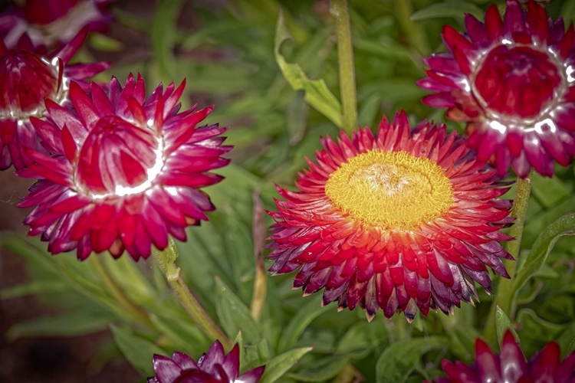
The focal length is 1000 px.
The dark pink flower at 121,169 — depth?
195 mm
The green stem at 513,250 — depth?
221 mm
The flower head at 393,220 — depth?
202 mm
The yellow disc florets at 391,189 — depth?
204 mm
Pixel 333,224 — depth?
204 mm
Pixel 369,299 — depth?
201 mm
